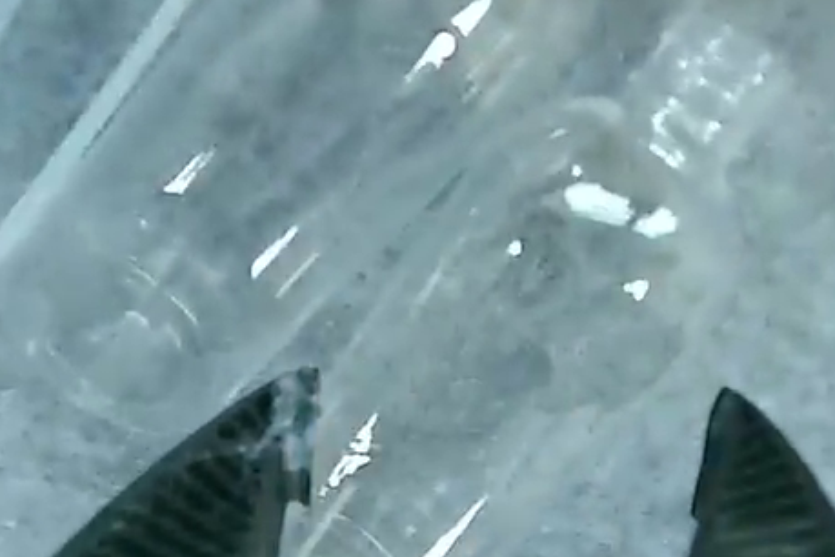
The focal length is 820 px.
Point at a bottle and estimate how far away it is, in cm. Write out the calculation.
Pixel: (570, 272)
Endpoints: (397, 274), (606, 427)
Span in pixels = sqrt((606 - 397)^2 + (427 - 274)^2) = 259 px
Real span: about 4.6 cm
Depth = focal length * real span / span in pixels = 820 * 4.6 / 259 = 14.6 cm
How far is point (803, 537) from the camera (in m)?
0.091
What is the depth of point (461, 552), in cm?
15.9
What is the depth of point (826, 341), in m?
0.137
